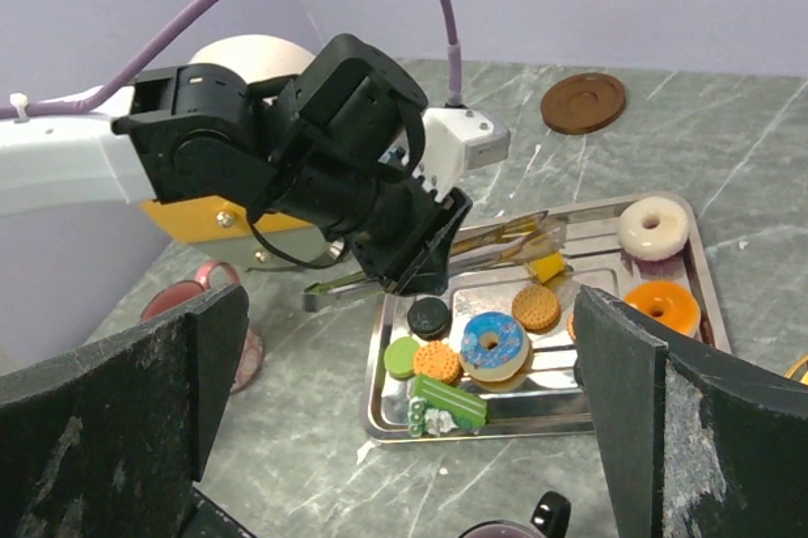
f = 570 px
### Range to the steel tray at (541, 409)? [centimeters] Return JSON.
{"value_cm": 52.1}

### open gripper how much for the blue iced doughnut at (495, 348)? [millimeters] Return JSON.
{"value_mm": 66}

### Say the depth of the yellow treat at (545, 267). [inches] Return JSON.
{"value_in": 23.4}

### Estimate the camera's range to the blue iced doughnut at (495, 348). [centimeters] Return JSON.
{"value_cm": 54.2}

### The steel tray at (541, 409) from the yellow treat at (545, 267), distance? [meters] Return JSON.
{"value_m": 0.147}

